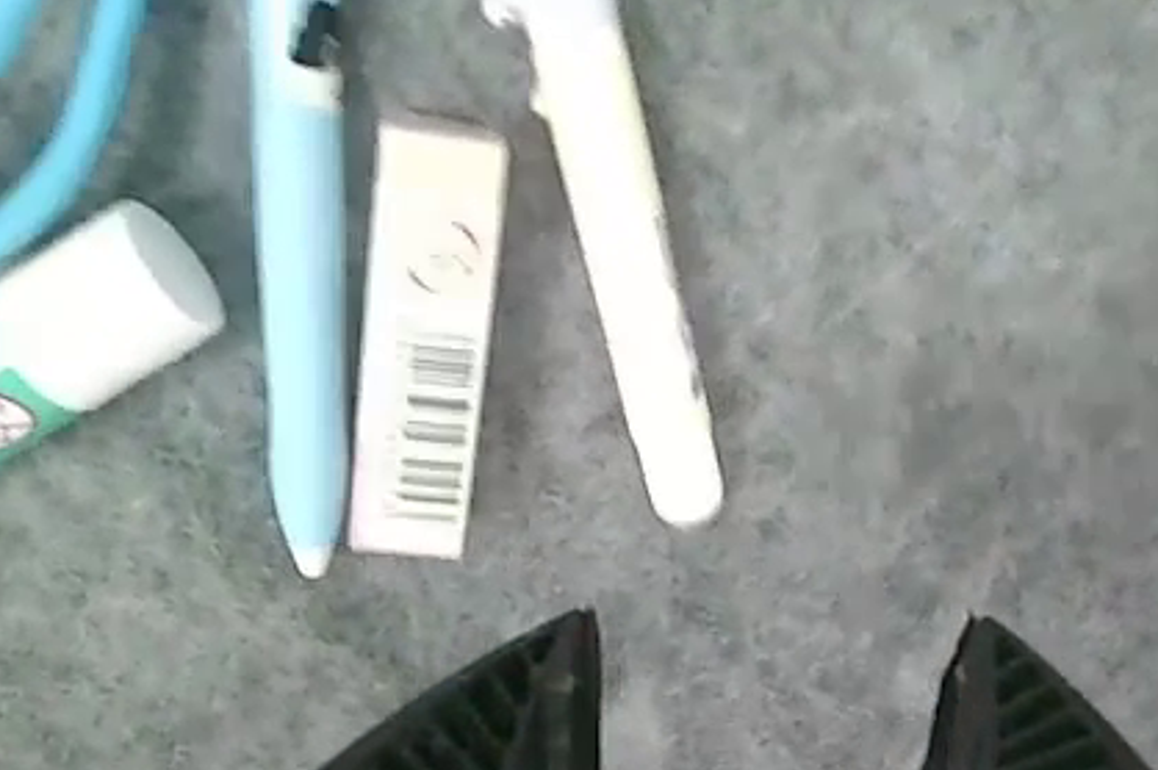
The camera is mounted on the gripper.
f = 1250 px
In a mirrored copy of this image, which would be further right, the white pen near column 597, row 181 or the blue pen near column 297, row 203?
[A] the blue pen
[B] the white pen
[A] the blue pen
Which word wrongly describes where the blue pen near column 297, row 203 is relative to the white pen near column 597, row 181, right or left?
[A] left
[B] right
[B] right
